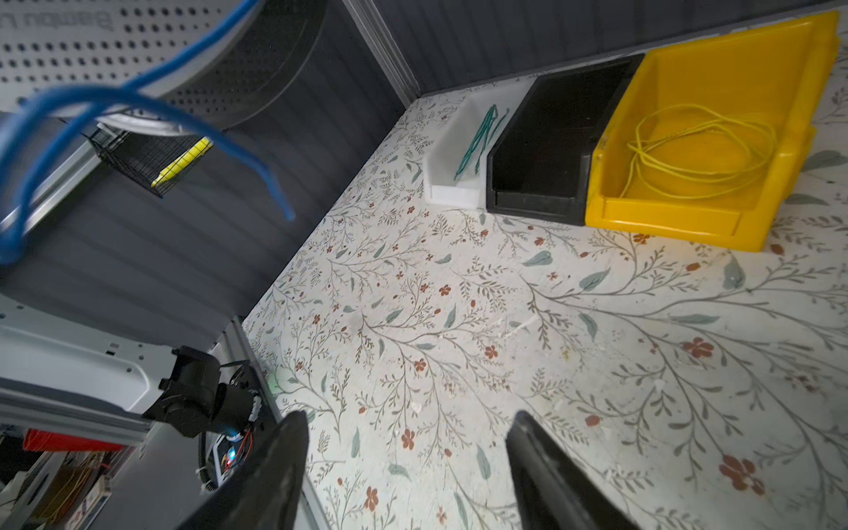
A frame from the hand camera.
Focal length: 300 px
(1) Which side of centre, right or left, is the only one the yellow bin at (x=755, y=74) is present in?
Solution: Right
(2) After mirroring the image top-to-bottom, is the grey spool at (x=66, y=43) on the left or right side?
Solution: Left
